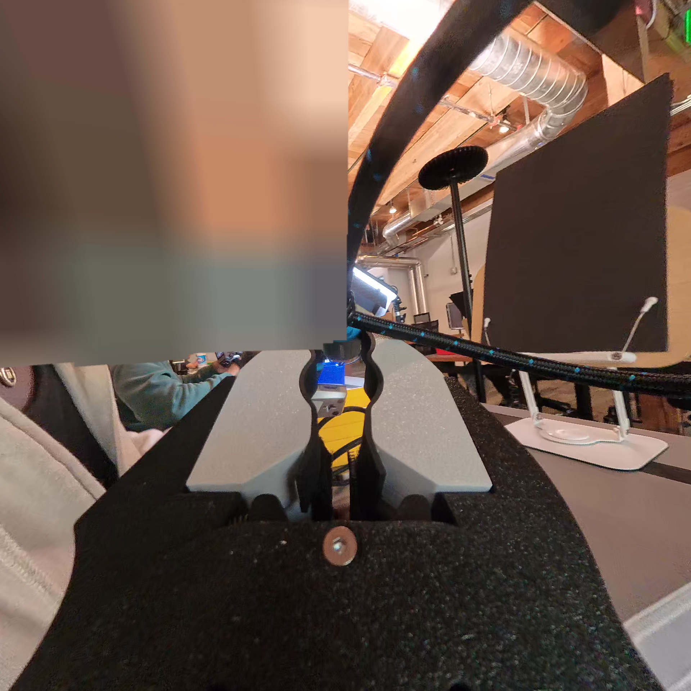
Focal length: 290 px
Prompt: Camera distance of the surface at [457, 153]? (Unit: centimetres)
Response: Roughly 161.7 cm.

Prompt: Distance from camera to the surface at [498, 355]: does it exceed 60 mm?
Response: yep

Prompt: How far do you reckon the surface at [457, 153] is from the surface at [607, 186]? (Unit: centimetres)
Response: Roughly 140.1 cm.

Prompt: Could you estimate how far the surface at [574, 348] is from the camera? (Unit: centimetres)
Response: The surface at [574, 348] sits about 48.5 cm away.

